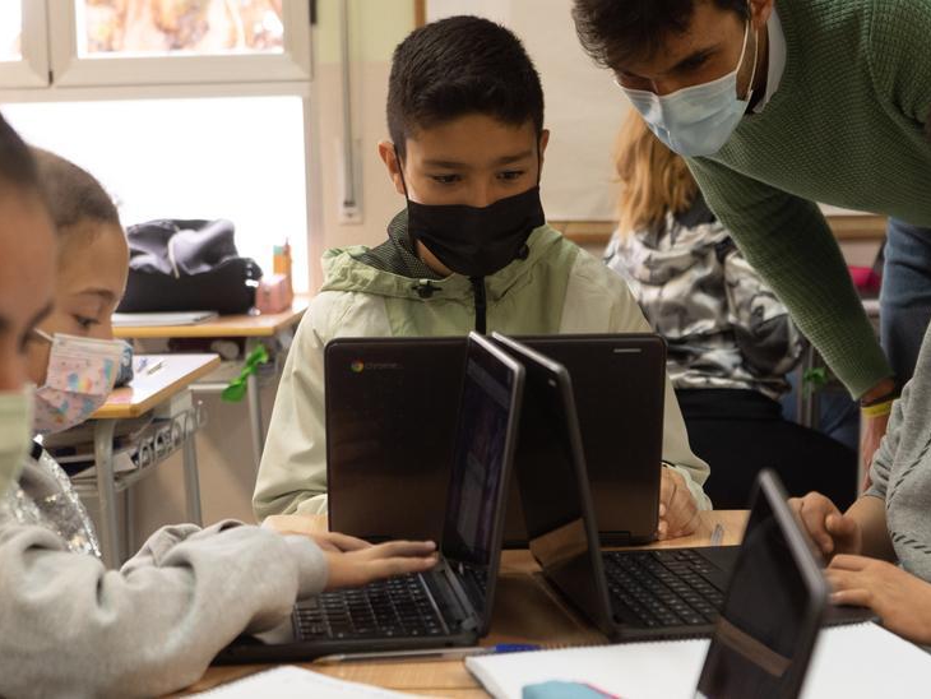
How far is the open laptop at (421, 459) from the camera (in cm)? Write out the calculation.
Edges: (326, 449), (664, 445)
True span ≈ 35.2 cm
Span in the image = √((664 - 326)² + (449 - 445)²) = 338 px
Focal length ≈ 1330 px
Depth = focal length · true span / span in the image = 1330 · 35.2 / 338 = 138.5 cm
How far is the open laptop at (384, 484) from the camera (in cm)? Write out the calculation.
Edges: (370, 338), (370, 652)
True span ≈ 28.8 cm
Span in the image = 652 - 338 = 314 px
Depth = focal length · true span / span in the image = 1330 · 28.8 / 314 = 122.0 cm
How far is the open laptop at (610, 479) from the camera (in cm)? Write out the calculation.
Edges: (556, 336), (662, 639)
True span ≈ 29.2 cm
Span in the image = √((662 - 556)² + (639 - 336)²) = 321 px
Depth = focal length · true span / span in the image = 1330 · 29.2 / 321 = 121.0 cm
